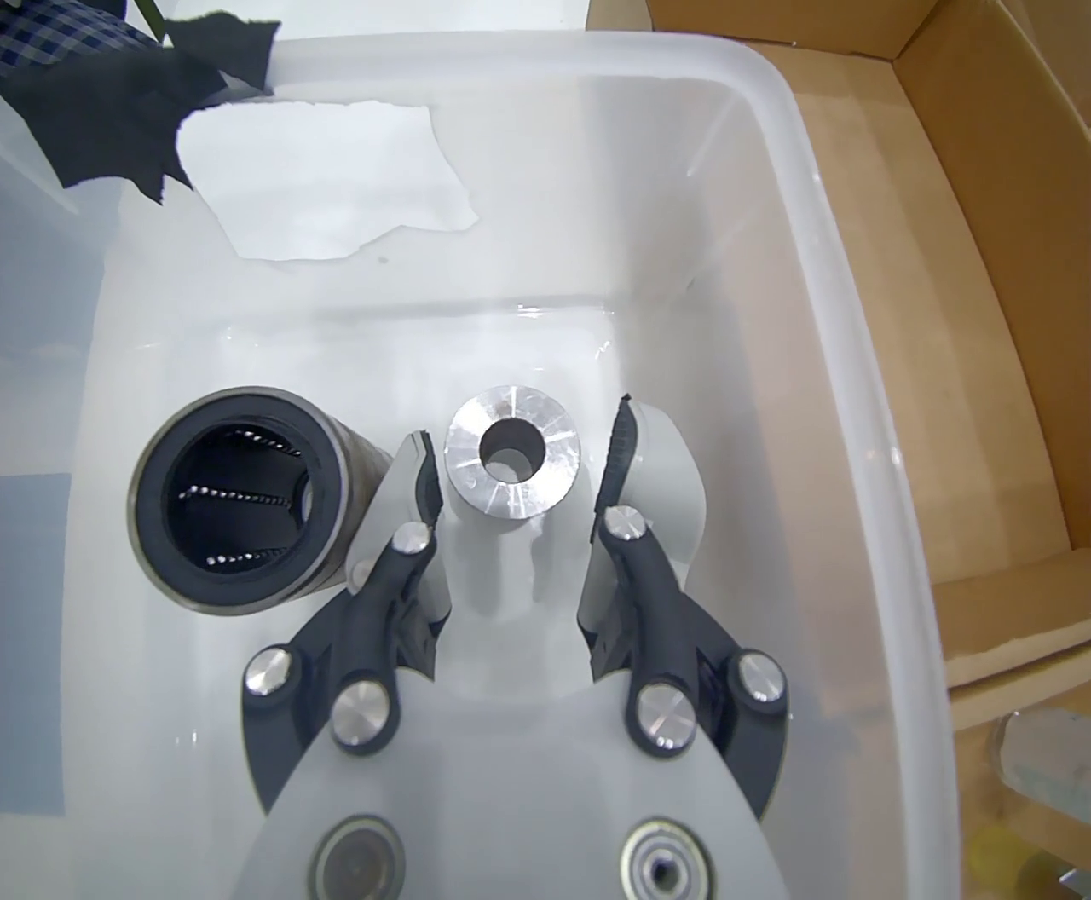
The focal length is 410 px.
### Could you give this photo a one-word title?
Gripping

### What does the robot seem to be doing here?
It seems to be about to pick up a shiny metal ring-shaped part from a plastic bin.

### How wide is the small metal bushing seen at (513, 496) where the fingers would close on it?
about 3.8 cm

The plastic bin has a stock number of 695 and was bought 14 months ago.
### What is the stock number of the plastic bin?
The plastic bin's stock number is 695.

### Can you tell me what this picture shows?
A two-fingered gripper reaches into a translucent plastic bin holding two hollow cylindrical parts, with a cardboard box beside the bin.

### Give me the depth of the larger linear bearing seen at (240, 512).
about 11.3 cm

